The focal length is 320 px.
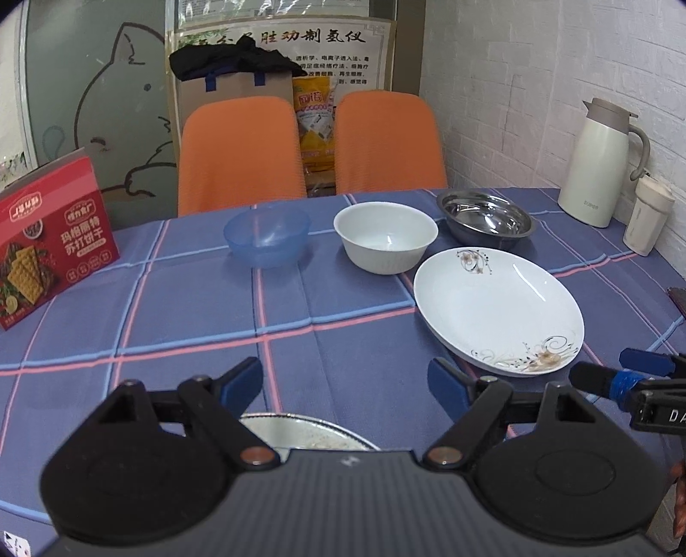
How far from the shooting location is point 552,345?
0.258 meters

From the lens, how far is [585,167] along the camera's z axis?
465 mm

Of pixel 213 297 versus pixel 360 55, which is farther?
pixel 360 55

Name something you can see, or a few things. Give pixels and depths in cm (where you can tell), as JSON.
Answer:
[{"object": "blue plastic bowl", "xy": [266, 234], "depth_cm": 38.7}, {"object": "white floral deep plate", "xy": [497, 306], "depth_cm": 31.0}, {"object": "steel bowl", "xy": [487, 217], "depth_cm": 43.4}, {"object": "red cracker box", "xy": [47, 240]}, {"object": "lidded cup", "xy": [648, 217]}, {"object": "cream thermos jug", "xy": [603, 163], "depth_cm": 43.5}]

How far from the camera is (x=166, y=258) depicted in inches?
14.32

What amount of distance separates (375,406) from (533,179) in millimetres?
836

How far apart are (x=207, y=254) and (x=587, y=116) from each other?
71.0 cm

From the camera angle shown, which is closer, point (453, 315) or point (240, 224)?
point (453, 315)

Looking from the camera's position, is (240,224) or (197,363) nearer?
(197,363)

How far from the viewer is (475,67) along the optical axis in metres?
0.854

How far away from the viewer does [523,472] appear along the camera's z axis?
0.049 meters

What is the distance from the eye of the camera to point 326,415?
21.4 centimetres

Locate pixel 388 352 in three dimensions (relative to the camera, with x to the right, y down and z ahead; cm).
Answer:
(2.9, 5.7, 26.4)

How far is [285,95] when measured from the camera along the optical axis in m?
0.984

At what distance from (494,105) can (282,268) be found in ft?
2.973

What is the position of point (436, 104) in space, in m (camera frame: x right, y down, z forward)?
(0.345, -0.750, 1.150)

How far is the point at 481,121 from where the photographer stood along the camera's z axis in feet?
3.005

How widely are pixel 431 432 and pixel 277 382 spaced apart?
122 millimetres
